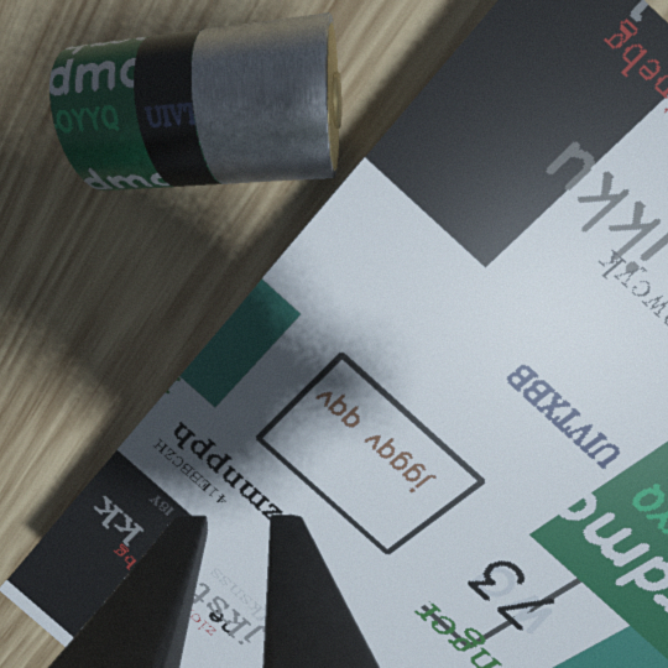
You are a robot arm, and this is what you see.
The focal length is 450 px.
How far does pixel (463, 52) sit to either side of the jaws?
Should be 4.3 cm to the right.

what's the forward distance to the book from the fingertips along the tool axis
1.9 cm or so.

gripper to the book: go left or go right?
I'm going with right.

